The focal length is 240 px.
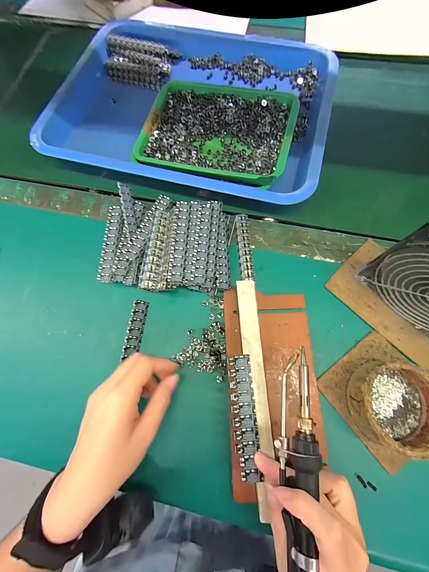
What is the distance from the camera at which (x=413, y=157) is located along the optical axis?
37.0 centimetres

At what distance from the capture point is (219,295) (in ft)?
0.997

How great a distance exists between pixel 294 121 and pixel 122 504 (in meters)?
0.494

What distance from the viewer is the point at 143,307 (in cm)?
30.0

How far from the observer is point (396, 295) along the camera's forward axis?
27.0 centimetres

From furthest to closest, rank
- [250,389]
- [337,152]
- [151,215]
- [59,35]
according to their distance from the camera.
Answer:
[59,35] → [337,152] → [151,215] → [250,389]

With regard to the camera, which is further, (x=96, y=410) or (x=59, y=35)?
(x=59, y=35)

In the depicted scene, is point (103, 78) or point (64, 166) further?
point (103, 78)

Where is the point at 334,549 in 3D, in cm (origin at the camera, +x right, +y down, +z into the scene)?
(7.7, 16.8, 15.2)

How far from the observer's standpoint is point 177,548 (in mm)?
243

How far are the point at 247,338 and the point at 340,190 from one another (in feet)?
0.916

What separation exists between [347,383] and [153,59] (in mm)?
604

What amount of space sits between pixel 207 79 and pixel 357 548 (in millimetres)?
642

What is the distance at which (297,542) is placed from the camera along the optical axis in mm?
172

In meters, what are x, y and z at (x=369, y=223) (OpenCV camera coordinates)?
(0.226, -0.091, 0.345)

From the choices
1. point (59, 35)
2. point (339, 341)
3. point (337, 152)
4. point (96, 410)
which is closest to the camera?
point (96, 410)

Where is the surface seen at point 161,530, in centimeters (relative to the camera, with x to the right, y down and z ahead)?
(-7.0, 32.5, 31.6)

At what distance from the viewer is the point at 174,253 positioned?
285mm

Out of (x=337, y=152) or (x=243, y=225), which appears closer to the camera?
(x=243, y=225)

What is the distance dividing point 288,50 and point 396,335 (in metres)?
0.511

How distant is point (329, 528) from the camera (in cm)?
15.4

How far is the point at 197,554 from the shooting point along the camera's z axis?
23.8 centimetres

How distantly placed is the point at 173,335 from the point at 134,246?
0.121 metres
